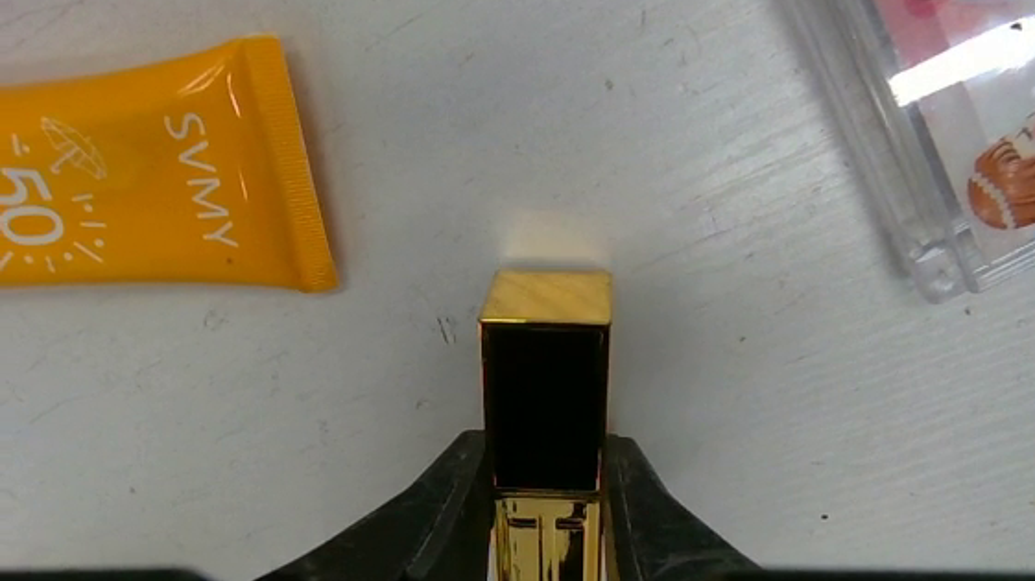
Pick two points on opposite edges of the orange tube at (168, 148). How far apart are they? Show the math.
Actual span ≈ 3.8 cm
Edge pixels: (168, 61), (168, 281)
Apparent span = 281 - 61 = 220 px
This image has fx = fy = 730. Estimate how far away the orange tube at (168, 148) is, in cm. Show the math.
Distance = focal length · actual span / apparent span = 730 · 3.8 / 220 = 12.6 cm
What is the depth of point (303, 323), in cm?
15.1
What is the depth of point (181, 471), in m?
0.172
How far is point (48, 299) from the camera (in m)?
0.152
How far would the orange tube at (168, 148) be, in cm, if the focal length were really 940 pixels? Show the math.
Distance = focal length · actual span / apparent span = 940 · 3.8 / 220 = 16.2 cm
